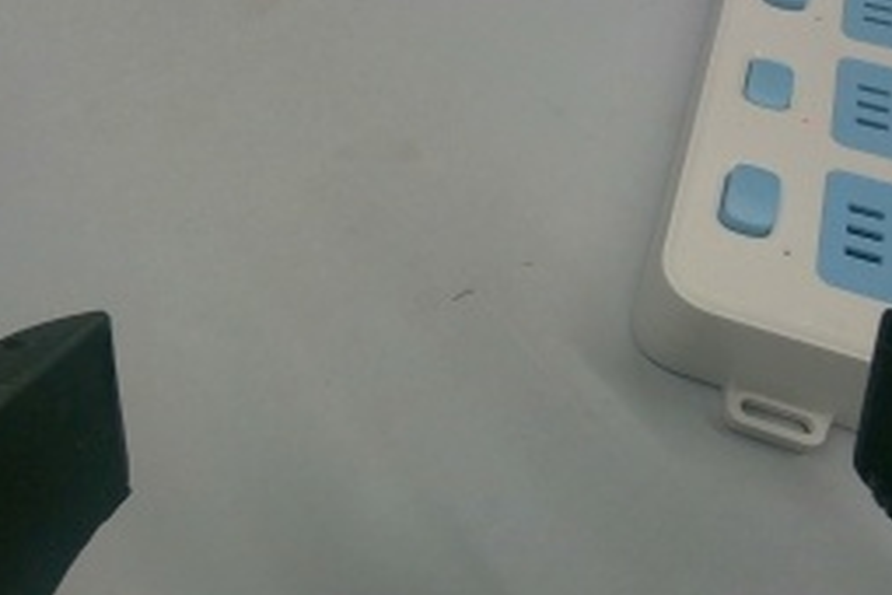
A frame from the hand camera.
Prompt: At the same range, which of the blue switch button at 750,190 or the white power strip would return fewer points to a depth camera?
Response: the blue switch button

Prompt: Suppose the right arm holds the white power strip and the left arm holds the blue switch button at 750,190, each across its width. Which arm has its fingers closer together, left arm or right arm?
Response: left arm

